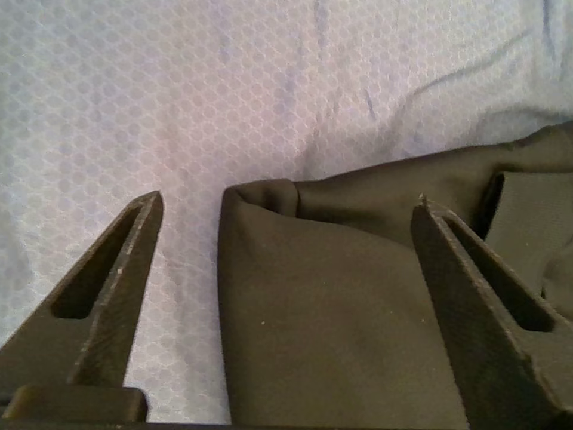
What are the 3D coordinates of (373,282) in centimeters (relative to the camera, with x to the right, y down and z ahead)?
(4.9, 3.9, 23.0)

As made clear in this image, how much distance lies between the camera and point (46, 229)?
0.18 meters

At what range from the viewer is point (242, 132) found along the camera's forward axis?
0.723ft

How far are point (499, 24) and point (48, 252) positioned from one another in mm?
316

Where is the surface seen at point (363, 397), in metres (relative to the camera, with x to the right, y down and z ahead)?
(0.043, 0.103, 0.224)

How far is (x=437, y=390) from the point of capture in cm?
23.8

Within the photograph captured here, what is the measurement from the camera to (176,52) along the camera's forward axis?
207mm

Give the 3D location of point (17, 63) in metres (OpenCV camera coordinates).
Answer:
(-0.132, -0.074, 0.182)

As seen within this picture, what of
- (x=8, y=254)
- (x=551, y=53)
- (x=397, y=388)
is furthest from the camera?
(x=551, y=53)

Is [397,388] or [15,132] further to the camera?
[397,388]

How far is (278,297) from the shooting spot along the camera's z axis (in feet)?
0.71

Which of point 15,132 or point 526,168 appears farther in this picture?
point 526,168

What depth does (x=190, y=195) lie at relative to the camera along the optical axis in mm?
212

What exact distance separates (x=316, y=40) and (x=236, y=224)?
4.70 inches

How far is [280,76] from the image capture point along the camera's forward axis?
22.7 centimetres

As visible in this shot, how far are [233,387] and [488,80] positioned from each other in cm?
25.8

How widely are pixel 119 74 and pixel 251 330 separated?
15.1cm

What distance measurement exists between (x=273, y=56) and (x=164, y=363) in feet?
0.59

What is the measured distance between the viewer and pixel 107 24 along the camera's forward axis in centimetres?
19.5

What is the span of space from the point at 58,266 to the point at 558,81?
35.2cm

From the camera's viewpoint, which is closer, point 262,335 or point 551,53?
point 262,335

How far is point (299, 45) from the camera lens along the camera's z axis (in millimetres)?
231

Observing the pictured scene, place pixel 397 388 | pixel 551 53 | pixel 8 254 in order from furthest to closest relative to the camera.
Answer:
pixel 551 53, pixel 397 388, pixel 8 254
